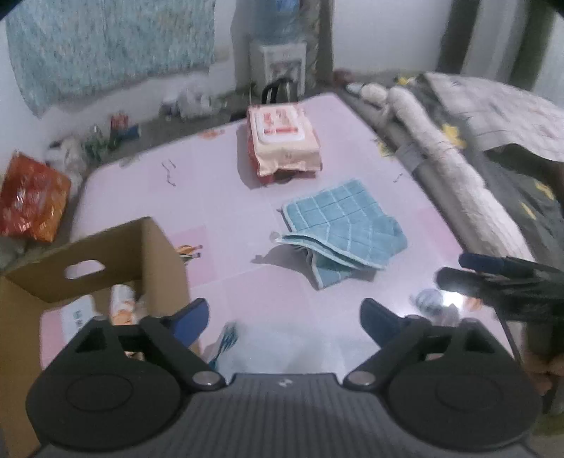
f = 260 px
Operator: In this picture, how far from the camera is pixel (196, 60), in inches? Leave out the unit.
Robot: 48.7
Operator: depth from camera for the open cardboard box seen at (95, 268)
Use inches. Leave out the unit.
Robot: 12.4
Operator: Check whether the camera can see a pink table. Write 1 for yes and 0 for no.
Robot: 1
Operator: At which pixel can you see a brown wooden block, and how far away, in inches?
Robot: No brown wooden block in view
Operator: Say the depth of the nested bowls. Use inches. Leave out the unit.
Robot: Not in the image
